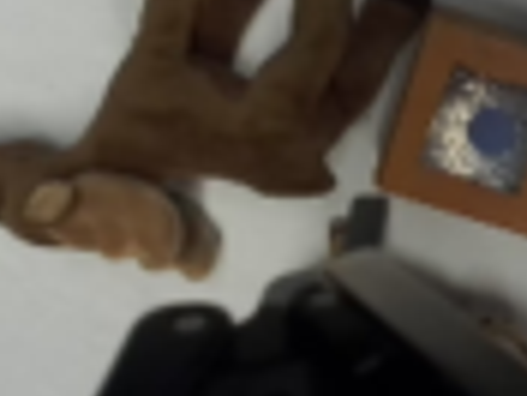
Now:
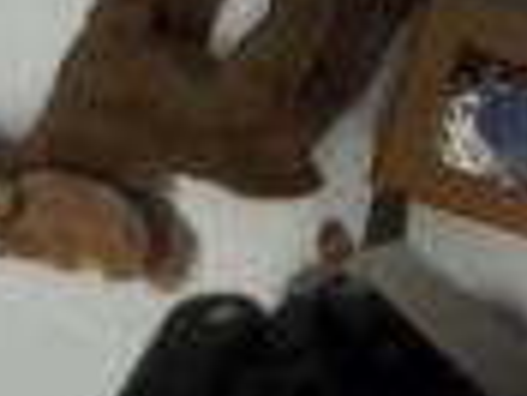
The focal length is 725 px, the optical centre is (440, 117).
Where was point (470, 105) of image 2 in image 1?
[461, 117]
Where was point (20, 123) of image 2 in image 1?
[70, 132]
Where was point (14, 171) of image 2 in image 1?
[70, 172]
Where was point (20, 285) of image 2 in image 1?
[64, 274]
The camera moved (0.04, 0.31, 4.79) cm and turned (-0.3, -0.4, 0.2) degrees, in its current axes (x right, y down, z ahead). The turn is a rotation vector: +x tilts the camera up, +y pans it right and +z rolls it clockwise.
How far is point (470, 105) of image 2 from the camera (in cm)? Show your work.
In image 1: (461, 117)
Lens distortion: small
Corrected for the turn = (461, 117) rotated by (0.3, 0.4, -0.2) degrees = (466, 113)
Shift in y = 113 - 105 = 8 px, too small to triangulate
Depth: about 29.3 cm
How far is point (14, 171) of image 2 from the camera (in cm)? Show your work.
In image 1: (70, 172)
Lens distortion: small
Corrected for the turn = (70, 172) rotated by (0.3, 0.4, -0.2) degrees = (77, 169)
Shift in x = 77 - 14 = 63 px
Pixels from centre = 77 - 440 = -363 px
Depth = (focal length * move right - pixels from centre * move ahead) / shift = (725 * 0.04 - (-363) * 4.79) / 63 = (29 - (-1738.77)) / 63 = 1767.77 / 63 = 28.1 cm
